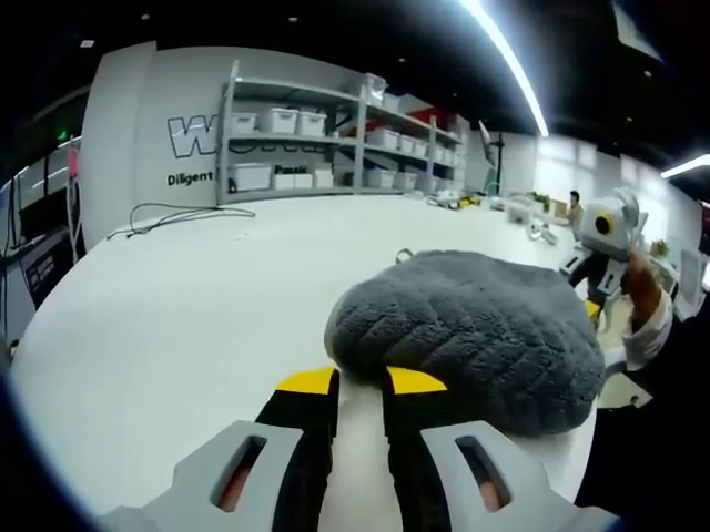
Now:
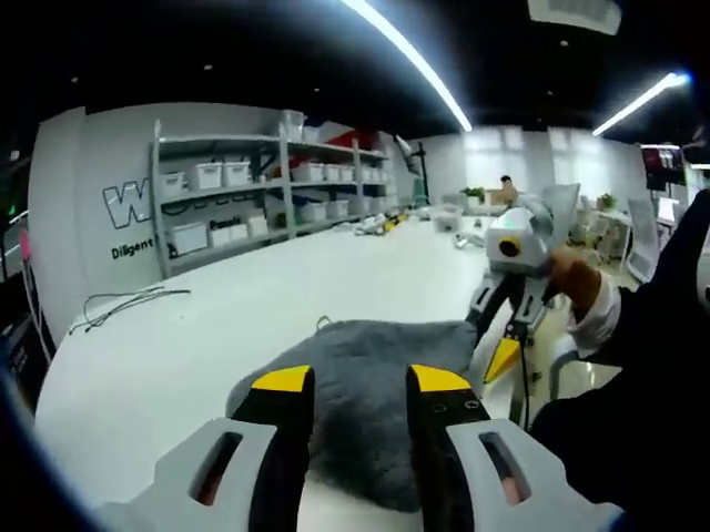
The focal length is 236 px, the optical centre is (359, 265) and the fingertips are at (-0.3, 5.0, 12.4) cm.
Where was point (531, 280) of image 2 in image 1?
[614, 262]
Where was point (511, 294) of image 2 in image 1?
[592, 273]
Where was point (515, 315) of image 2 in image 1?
[595, 288]
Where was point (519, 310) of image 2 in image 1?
[601, 283]
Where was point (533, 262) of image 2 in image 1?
[619, 244]
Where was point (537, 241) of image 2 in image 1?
[625, 227]
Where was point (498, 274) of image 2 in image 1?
[588, 249]
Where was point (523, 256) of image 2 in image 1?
[612, 236]
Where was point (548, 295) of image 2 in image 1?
[622, 283]
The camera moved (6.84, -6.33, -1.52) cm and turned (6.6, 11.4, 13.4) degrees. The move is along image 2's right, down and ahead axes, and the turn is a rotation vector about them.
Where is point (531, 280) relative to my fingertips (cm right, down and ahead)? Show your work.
Match in image 1: (614, 262)
Lens distortion: too large to triangulate
Estimated depth ≈ 21.1 cm
Right of the camera ≈ 19.3 cm
Down from the camera ≈ 1.7 cm
From the fingertips = (right, down, depth) - fingertips = (19.3, 1.7, 21.1) - (-0.3, 5.0, 12.4) = (19.6, -3.3, 8.7) cm
Between the fingers? no
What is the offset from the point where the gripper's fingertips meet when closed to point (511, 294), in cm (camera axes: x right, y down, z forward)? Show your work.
Match in image 1: (592, 273)
Lens distortion: too large to triangulate
Estimated depth ≈ 25.6 cm
Right of the camera ≈ 19.7 cm
Down from the camera ≈ 3.7 cm
From the fingertips = (right, down, depth) - fingertips = (19.7, 3.7, 25.6) - (-0.3, 5.0, 12.4) = (20.0, -1.3, 13.2) cm
Between the fingers? no
